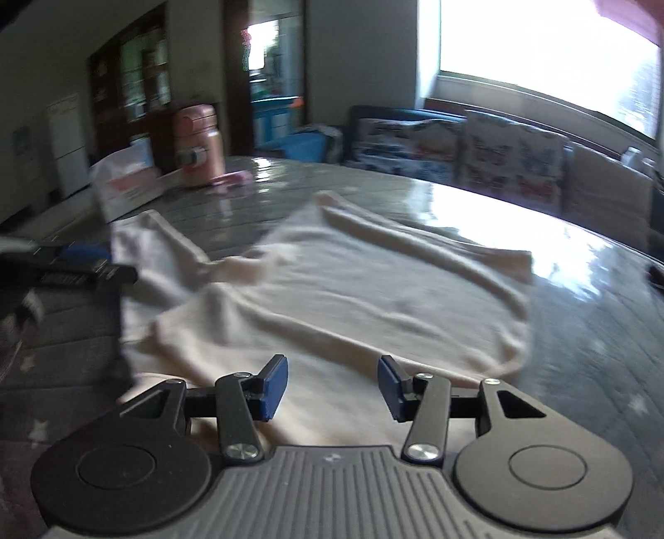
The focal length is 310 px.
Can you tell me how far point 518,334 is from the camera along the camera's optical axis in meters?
0.22

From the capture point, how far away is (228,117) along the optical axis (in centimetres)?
229.7

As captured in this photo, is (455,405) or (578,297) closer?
(455,405)

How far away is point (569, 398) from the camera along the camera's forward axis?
0.17 meters

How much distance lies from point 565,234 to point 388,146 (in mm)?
1405

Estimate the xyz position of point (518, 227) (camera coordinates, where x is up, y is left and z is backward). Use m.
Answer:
(0.088, -0.273, -0.387)

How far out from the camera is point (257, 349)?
0.21 meters

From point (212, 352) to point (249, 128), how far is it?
2825mm

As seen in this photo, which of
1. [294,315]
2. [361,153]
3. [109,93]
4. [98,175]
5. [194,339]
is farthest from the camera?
[109,93]

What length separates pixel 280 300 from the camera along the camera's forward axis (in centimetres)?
25.9

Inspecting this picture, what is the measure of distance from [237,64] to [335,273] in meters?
2.72

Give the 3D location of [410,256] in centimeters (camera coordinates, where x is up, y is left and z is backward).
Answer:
(3.2, -8.2, -31.7)

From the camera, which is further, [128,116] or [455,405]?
[128,116]

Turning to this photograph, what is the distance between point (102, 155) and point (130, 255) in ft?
16.01

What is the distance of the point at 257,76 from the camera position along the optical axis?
3099 mm

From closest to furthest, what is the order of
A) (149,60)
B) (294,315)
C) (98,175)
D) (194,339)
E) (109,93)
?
(194,339), (294,315), (98,175), (149,60), (109,93)

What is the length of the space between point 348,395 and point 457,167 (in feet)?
5.42

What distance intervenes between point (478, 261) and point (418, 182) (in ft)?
0.88

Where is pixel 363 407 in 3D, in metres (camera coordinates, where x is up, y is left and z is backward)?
(-0.072, -0.019, -0.175)

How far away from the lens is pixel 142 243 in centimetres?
33.2

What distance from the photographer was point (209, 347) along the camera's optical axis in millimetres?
208

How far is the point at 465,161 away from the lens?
57.95 inches

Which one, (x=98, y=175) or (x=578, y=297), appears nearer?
(x=578, y=297)
